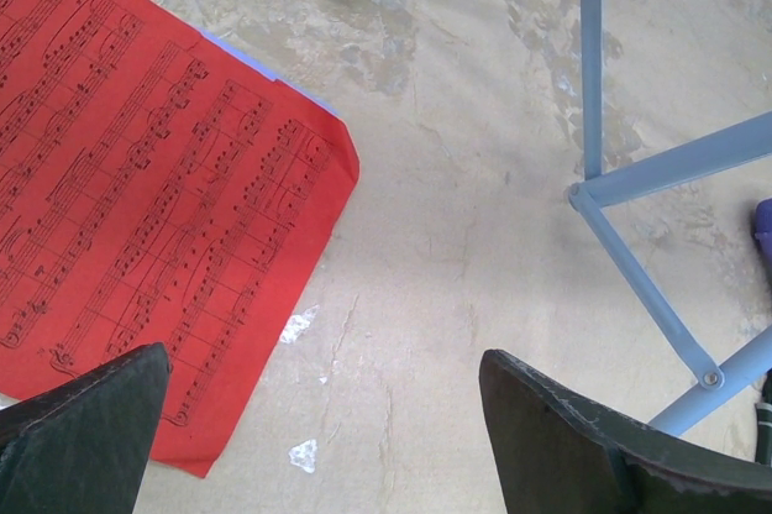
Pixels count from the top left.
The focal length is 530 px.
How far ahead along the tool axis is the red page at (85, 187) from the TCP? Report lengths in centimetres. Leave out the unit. 12.6
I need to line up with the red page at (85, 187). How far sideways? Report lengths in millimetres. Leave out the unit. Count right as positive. -124
